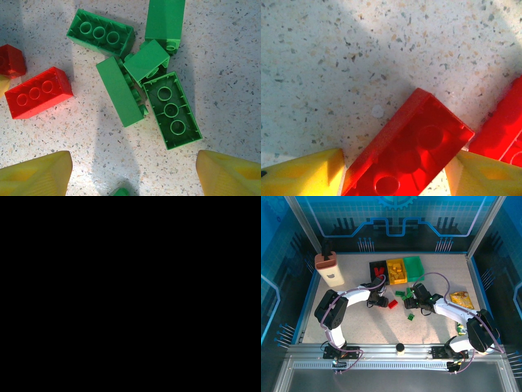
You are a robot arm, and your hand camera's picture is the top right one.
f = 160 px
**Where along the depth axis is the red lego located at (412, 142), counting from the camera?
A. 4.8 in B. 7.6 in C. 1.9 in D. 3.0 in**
D.

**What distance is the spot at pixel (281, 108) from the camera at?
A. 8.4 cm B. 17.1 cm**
A.

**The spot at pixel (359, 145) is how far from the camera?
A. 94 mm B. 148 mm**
A.

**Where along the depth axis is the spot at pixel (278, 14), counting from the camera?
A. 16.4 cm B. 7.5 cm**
B.

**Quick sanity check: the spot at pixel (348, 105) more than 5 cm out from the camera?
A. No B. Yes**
B.

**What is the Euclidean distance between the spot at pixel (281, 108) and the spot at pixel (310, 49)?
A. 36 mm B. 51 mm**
A.

